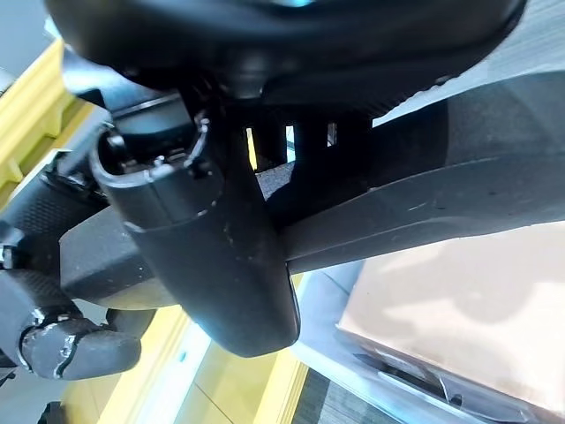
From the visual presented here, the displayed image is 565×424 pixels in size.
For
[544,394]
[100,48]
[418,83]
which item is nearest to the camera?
[100,48]

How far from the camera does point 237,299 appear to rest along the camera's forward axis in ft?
0.270

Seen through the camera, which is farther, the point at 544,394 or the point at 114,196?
the point at 544,394

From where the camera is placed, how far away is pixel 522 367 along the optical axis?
1.017 feet

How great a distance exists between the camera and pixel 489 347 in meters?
0.342

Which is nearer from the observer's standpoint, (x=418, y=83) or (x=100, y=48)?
(x=100, y=48)

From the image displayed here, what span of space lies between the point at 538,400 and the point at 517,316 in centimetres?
9.4

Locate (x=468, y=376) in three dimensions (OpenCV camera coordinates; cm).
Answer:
(24.2, 20.3, 34.3)

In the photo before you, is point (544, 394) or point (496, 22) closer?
point (496, 22)

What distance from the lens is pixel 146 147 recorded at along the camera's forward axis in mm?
60

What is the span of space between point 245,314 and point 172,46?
0.074 m

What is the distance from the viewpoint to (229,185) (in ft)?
0.209

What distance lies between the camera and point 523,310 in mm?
336

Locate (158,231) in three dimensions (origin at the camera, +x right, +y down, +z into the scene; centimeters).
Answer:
(-3.0, 0.3, 6.4)

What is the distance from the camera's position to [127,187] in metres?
0.057

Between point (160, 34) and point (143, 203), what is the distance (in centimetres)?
3.3

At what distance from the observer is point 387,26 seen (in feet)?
0.199

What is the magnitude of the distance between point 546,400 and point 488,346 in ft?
0.243

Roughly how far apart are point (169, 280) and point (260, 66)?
0.062 m

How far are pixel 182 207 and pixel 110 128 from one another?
0.084ft

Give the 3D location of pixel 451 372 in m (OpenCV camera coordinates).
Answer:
(0.230, 0.206, 0.359)

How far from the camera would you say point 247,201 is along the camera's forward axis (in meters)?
0.071

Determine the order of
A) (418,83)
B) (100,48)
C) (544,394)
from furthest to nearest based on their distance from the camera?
1. (544,394)
2. (418,83)
3. (100,48)
